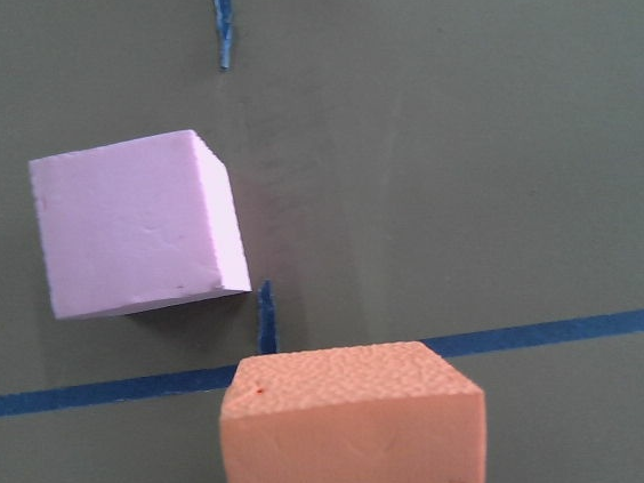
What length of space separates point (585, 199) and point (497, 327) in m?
0.073

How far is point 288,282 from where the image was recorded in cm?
24.7

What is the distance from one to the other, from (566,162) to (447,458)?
0.587 feet

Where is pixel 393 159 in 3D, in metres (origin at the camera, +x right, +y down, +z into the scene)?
(0.034, -0.039, 0.253)

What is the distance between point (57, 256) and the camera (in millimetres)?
191

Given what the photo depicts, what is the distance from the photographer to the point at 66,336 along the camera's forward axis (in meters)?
0.246

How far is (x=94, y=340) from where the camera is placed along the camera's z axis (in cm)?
24.5

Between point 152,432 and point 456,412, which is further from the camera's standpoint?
point 152,432

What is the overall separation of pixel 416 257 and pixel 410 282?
1.2 centimetres

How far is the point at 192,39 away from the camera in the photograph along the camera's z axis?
26.2cm

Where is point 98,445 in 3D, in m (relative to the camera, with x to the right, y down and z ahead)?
(-0.102, 0.093, 0.239)

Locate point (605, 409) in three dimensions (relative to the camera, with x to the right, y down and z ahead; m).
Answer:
(0.127, 0.075, 0.238)

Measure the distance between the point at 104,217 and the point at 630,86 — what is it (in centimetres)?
24.4

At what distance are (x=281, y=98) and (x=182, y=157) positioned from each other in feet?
0.263

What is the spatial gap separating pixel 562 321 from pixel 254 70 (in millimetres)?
187

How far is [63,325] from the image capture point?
0.809ft

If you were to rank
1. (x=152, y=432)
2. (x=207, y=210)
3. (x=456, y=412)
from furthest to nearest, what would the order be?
(x=152, y=432)
(x=207, y=210)
(x=456, y=412)

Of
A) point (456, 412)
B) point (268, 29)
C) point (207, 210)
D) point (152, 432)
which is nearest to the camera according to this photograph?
point (456, 412)

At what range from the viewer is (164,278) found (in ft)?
0.622

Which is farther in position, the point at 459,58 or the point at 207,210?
the point at 459,58

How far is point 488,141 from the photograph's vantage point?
254 millimetres

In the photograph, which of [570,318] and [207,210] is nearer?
[207,210]

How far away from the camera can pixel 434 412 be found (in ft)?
0.397
